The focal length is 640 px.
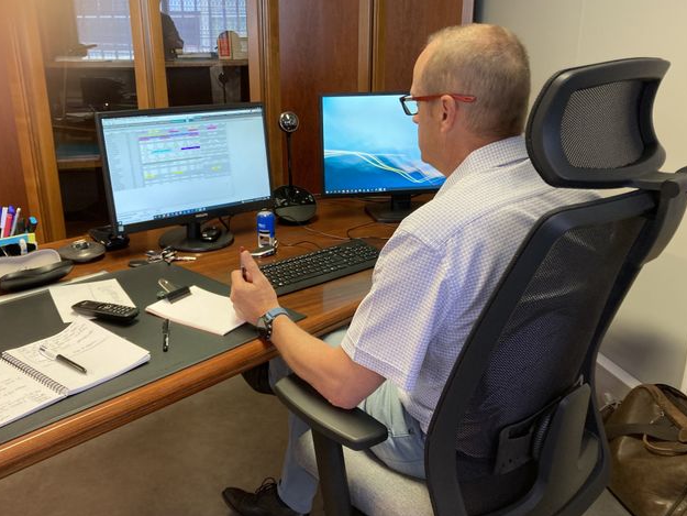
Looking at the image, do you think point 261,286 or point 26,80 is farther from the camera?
point 26,80

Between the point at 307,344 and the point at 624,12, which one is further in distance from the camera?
the point at 624,12

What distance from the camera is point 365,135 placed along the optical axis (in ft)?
7.04

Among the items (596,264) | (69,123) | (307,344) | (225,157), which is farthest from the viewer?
(69,123)

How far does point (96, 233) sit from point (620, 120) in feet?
4.91

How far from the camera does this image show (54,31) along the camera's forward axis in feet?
7.11

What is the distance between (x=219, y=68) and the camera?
2489 mm

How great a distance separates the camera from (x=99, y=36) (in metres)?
2.26

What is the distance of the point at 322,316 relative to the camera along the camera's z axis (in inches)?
57.3

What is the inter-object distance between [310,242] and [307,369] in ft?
2.81

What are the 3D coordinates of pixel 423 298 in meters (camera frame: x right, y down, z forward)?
(0.12, 0.06, 1.00)

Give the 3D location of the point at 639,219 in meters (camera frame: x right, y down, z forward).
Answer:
(0.45, -0.06, 0.98)

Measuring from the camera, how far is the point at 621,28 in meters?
2.03

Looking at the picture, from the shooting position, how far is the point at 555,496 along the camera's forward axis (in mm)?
1164

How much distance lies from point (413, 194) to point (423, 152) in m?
0.97

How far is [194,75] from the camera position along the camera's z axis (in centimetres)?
245

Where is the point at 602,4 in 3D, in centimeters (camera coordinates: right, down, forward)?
(84, -82, 211)

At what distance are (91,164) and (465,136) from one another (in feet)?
5.19

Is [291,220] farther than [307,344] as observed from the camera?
Yes

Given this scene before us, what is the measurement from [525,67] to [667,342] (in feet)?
4.00

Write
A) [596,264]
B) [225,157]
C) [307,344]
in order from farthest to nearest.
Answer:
[225,157]
[307,344]
[596,264]

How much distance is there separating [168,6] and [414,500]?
1.94 metres

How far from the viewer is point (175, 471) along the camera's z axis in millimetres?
2096
